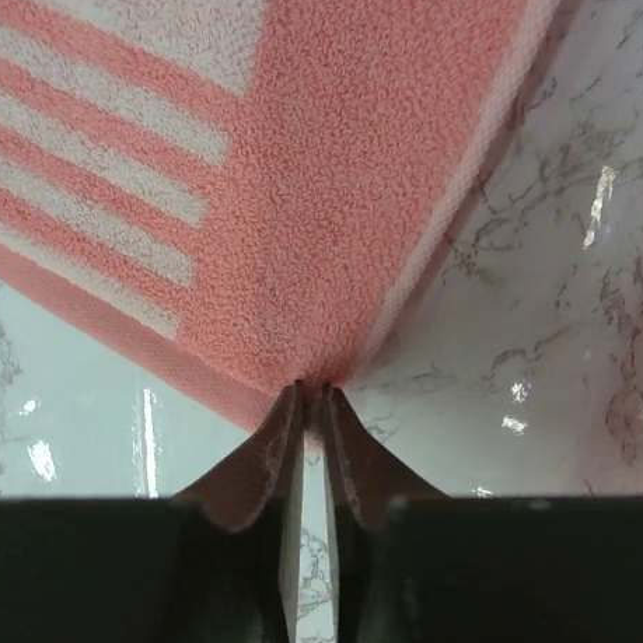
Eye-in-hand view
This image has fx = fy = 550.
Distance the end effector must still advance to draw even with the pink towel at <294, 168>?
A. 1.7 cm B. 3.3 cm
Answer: B
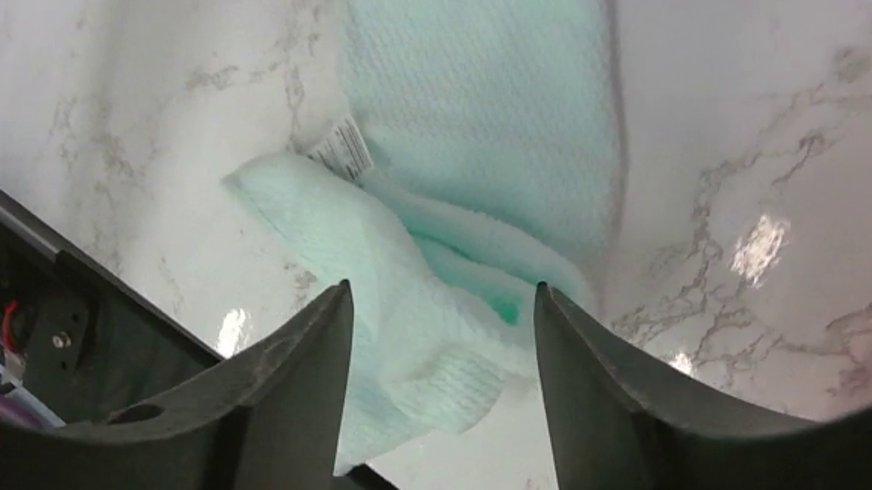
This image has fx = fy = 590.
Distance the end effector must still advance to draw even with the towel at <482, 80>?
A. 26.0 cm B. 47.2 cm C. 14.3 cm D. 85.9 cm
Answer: C
